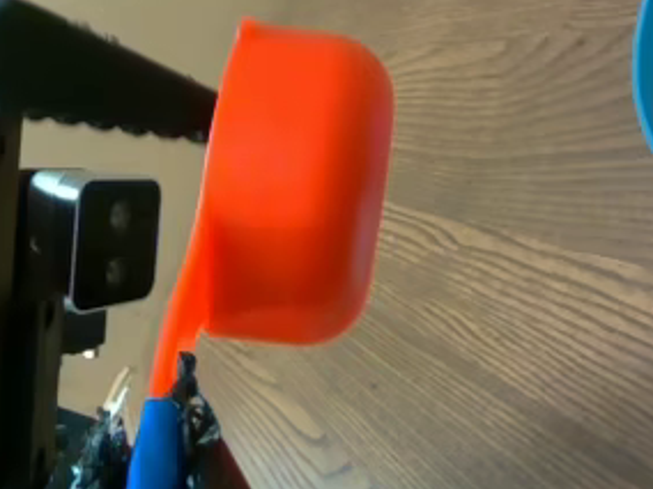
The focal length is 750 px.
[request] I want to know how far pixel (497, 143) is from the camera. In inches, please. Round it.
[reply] Estimated at 19 inches.
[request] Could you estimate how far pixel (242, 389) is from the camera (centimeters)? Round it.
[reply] I'd say 64 centimeters.
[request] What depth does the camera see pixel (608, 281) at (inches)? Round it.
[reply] About 15 inches.
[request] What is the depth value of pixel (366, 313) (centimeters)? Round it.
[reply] Roughly 53 centimeters.
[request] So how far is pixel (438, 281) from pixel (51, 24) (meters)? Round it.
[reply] The distance is about 0.37 meters.
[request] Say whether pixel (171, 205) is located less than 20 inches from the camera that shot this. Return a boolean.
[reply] false
